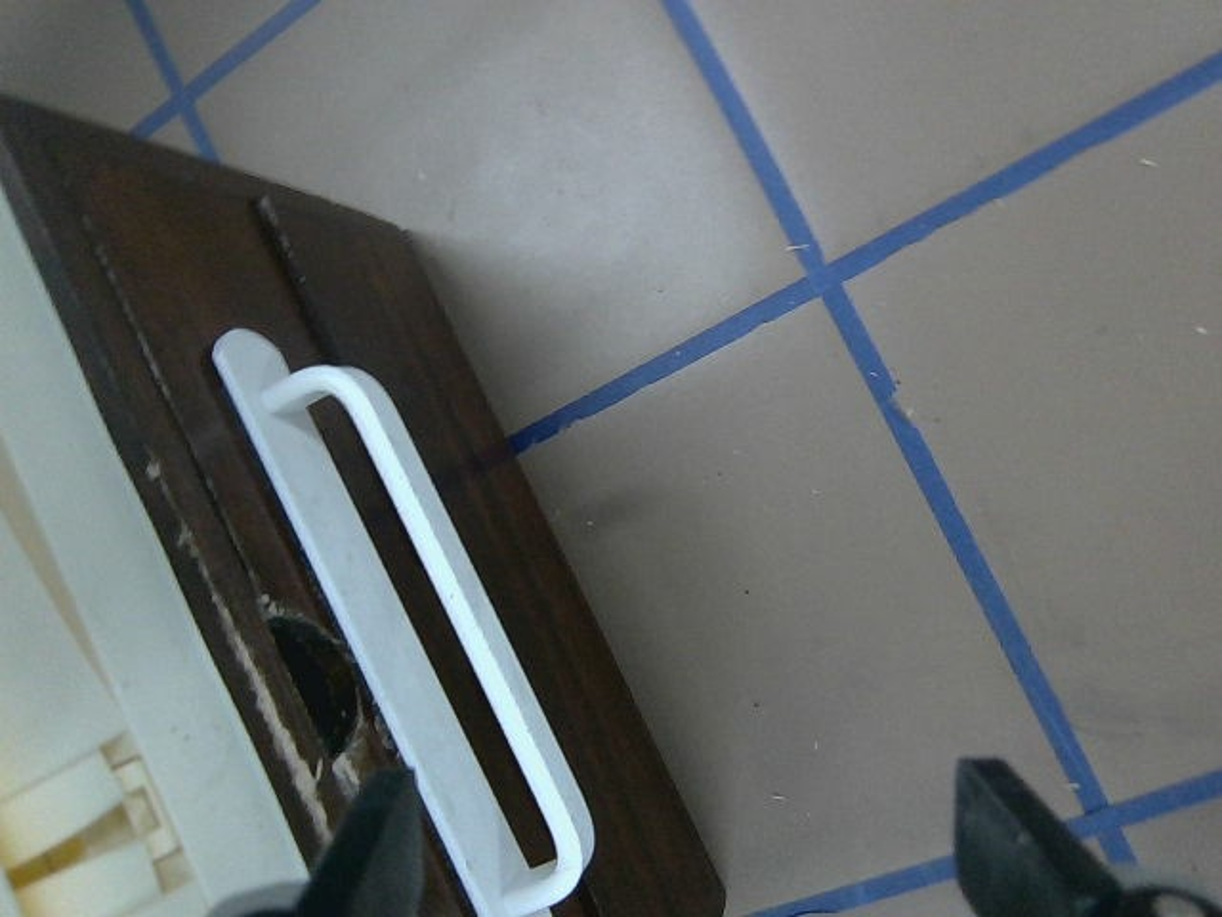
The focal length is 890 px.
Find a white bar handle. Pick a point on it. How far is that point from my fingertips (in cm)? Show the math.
Where the fingertips would meet: pixel (681, 781), depth ≈ 16.0 cm
White bar handle: pixel (273, 396), depth ≈ 24.9 cm
Ahead = object depth - fingertip depth = 24.9 - 16.0 = 8.9 cm
Right of the fingertips ≈ -10.8 cm
Down from the fingertips ≈ -7.6 cm
Straight-line distance = sqrt(ahead^2 + right^2 + down^2) = sqrt(8.9^2 + (-10.8)^2 + (-7.6)^2) = 15.9 cm
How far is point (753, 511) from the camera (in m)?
0.381
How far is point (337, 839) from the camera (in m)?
0.123
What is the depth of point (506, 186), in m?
0.402
